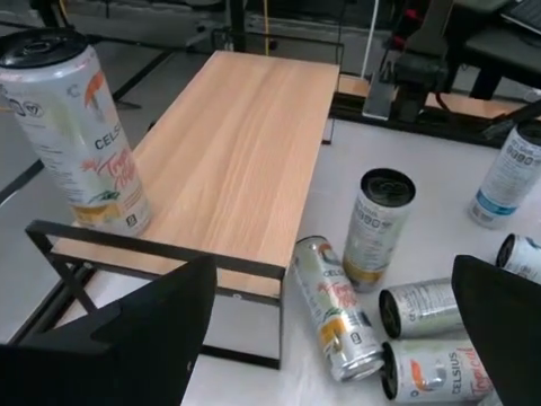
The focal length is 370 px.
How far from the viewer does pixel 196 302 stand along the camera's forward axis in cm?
9.3

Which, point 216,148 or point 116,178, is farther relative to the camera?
point 216,148

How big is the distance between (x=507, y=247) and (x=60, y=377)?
527 mm

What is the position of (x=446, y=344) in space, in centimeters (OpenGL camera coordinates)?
(17.6, -14.1, -34.8)

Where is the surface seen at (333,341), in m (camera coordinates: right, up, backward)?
(0.064, -0.140, -0.362)

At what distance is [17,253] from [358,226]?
1.629m

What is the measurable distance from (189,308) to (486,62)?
3.185ft

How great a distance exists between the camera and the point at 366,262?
0.404 meters

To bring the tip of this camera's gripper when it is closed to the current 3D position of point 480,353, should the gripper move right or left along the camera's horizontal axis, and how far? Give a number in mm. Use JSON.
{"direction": "right", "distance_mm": 34}

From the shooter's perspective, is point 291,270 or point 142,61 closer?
point 291,270

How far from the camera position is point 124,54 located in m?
2.801

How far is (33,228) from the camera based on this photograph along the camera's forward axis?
11.59 inches

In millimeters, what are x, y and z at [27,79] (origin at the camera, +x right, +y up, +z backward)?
(-134, 68, -211)

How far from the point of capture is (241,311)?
43.9 cm

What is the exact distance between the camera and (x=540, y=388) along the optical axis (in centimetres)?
6.7

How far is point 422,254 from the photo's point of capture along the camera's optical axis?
0.490 metres

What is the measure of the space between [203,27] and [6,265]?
2.111 metres

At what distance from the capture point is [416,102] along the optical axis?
65.1 cm

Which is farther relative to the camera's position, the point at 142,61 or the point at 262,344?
the point at 142,61

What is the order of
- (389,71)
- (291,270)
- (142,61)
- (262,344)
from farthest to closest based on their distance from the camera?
(142,61) > (389,71) > (291,270) > (262,344)

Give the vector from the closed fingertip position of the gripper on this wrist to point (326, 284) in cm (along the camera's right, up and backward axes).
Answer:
(4.4, -7.0, -29.1)

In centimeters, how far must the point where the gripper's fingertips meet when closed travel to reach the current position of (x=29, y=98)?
20.6

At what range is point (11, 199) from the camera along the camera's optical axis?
176.7 centimetres

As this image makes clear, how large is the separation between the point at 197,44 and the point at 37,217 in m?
1.705

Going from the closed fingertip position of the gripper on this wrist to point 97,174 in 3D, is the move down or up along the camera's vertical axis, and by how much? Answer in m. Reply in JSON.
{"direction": "up", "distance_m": 0.041}

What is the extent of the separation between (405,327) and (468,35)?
78.3cm

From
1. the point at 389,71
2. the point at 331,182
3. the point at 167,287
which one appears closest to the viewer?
the point at 167,287
